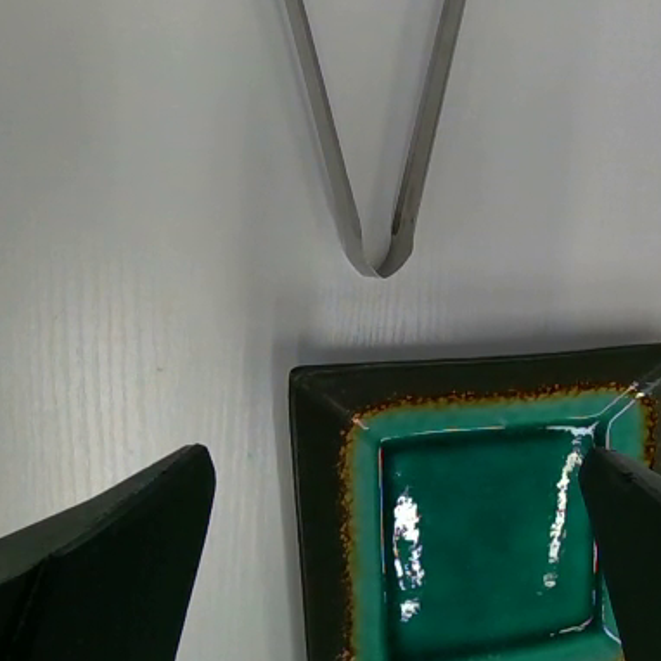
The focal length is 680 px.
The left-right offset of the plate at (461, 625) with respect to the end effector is 28 mm to the right.
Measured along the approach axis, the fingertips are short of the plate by 46 mm.
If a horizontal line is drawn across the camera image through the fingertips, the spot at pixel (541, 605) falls below it.
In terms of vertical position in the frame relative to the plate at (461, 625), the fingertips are further up.
